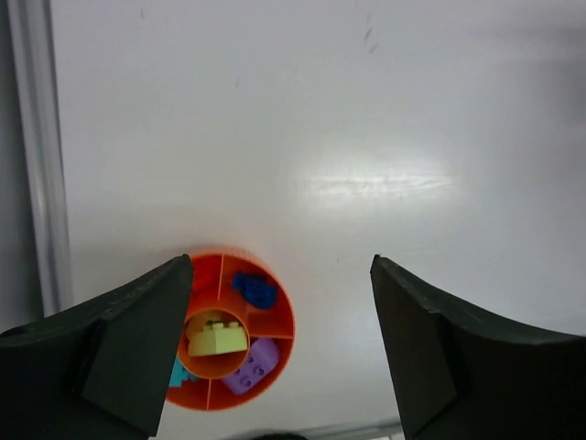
**Question:** If the gripper stays where it is, which is farther from its fingertips, the blue lego at (259,293) or the yellow-green lego at (218,338)?
Options: the blue lego | the yellow-green lego
**Answer:** the blue lego

**Question:** Tell me: does a rightward step of the gripper take it toward the purple lego at (261,361)?
Options: Yes | No
**Answer:** No

**Question:** To bring the purple lego at (261,361) over to the blue lego at (259,293), does the robot need to move it down or up in the image?
Options: down | up
**Answer:** up

